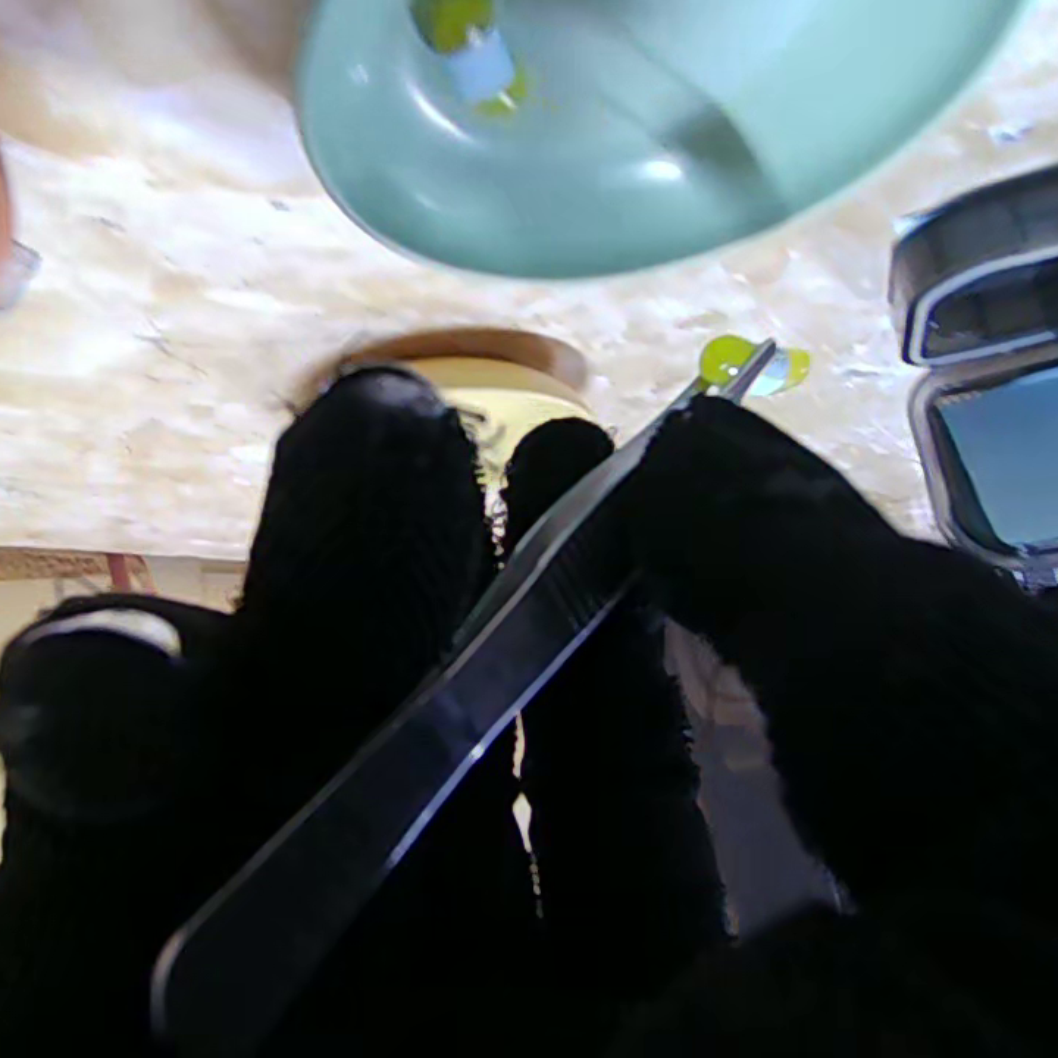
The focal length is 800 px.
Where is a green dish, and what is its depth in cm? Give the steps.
Location: (710, 112)
Edges: (303, 139), (910, 139)
Span in the image = 910 - 303 = 607 px
Actual span ≈ 9.8 cm
Distance = focal length · actual span / span in the image = 800 · 9.8 / 607 = 12.9 cm
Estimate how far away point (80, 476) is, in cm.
32.7
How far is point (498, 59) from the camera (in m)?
0.122
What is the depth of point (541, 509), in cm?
10.4
